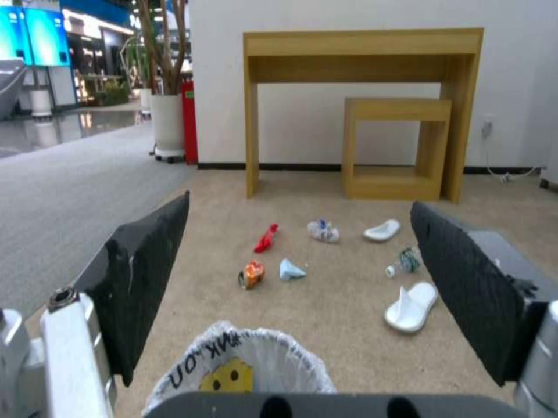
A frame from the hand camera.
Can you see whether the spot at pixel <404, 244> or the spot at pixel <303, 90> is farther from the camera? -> spot at pixel <303, 90>
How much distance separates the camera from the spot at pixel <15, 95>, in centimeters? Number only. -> 519
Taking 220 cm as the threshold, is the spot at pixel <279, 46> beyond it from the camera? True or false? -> False.
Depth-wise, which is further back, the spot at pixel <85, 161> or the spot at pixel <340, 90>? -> spot at pixel <85, 161>
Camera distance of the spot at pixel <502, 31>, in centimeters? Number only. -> 202
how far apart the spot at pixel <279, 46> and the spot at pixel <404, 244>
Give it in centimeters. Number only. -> 103
